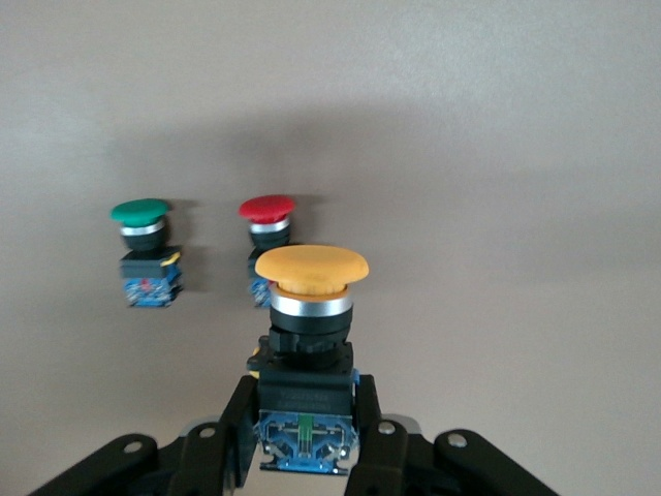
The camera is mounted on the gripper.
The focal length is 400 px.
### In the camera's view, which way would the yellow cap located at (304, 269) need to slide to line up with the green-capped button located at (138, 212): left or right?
left

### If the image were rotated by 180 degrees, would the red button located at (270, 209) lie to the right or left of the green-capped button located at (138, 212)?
left

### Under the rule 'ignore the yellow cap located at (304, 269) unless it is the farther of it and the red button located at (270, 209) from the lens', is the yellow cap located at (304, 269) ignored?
yes

